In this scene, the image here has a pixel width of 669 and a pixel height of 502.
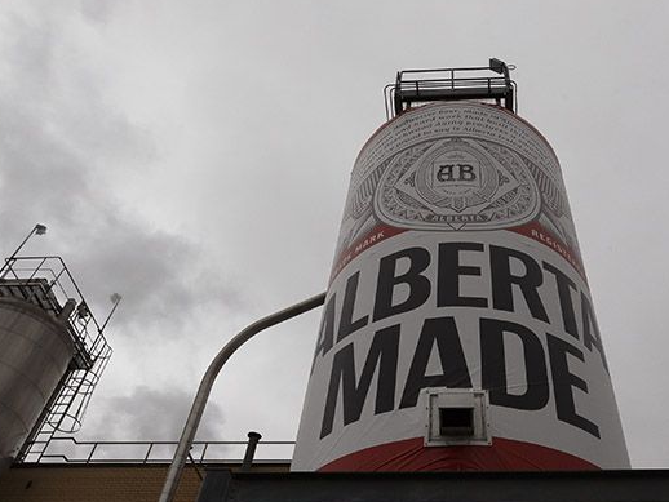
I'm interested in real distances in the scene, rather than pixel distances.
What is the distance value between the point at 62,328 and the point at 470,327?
13137 millimetres

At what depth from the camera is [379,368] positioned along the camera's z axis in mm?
11389

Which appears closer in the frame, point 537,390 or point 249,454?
point 537,390

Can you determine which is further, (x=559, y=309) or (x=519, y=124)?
(x=519, y=124)

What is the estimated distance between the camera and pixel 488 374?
10787 millimetres

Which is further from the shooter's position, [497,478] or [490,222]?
[490,222]

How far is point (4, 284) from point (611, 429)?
1655 centimetres

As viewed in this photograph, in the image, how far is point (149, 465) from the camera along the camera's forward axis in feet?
66.0

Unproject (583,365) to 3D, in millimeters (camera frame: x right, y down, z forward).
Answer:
(4072, 1888, 11533)

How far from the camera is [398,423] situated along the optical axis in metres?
10.4

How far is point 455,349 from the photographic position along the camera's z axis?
11.1 m

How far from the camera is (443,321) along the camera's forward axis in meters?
11.5

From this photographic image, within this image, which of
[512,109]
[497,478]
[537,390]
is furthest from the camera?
[512,109]

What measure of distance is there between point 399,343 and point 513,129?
22.9 feet

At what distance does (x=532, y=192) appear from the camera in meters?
14.3

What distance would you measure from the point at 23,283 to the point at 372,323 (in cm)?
1258

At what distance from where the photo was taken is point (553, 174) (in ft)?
51.9

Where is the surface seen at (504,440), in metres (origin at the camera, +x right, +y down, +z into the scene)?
(2.35, 2.62, 9.86)

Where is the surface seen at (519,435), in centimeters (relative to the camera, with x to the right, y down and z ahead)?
(260, 258, 998)

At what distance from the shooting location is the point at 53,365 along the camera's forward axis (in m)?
20.2

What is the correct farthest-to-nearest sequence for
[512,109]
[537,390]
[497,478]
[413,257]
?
[512,109] → [413,257] → [537,390] → [497,478]

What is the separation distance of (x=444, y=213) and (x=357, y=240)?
73.6 inches

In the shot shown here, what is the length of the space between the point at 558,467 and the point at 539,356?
6.28 ft
